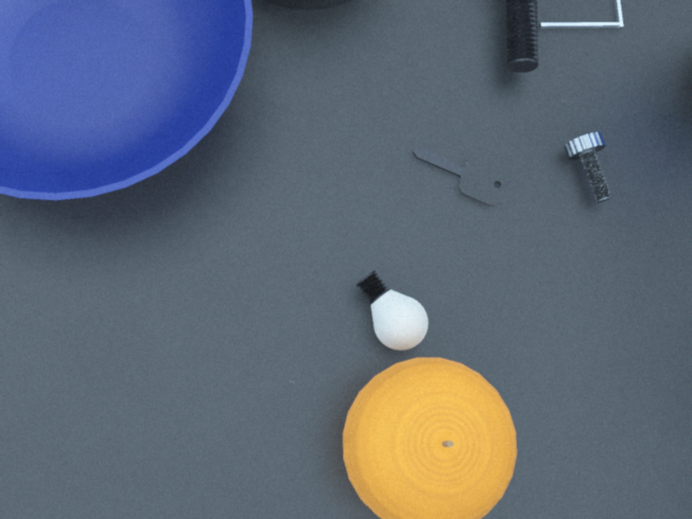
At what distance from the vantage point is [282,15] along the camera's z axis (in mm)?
453

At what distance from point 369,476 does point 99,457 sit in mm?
129

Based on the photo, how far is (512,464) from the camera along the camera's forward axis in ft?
1.199

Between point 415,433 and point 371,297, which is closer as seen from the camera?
point 415,433

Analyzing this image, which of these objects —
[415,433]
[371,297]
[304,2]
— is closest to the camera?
[415,433]

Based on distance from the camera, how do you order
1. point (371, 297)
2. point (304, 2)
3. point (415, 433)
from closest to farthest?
point (415, 433), point (371, 297), point (304, 2)

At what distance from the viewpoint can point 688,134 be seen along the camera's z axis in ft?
1.511

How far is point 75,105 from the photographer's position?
429 millimetres

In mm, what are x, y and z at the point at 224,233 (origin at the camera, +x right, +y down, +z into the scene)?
(-59, -13, 427)

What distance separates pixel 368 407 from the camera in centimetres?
36.3

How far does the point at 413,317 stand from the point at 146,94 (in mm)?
170

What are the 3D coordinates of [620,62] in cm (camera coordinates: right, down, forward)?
(14.5, -10.4, 46.5)

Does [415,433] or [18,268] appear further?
[18,268]

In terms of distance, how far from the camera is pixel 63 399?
1.324 ft

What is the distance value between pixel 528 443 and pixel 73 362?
217mm

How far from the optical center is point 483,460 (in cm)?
35.0

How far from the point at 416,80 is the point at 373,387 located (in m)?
0.169

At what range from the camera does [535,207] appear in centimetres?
44.4

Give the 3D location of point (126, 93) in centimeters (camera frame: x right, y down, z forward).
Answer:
(-10.8, -8.1, 43.2)

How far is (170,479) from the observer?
401 millimetres

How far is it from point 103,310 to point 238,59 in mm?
132

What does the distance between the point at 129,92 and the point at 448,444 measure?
0.231 m

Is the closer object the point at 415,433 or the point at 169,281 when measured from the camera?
the point at 415,433
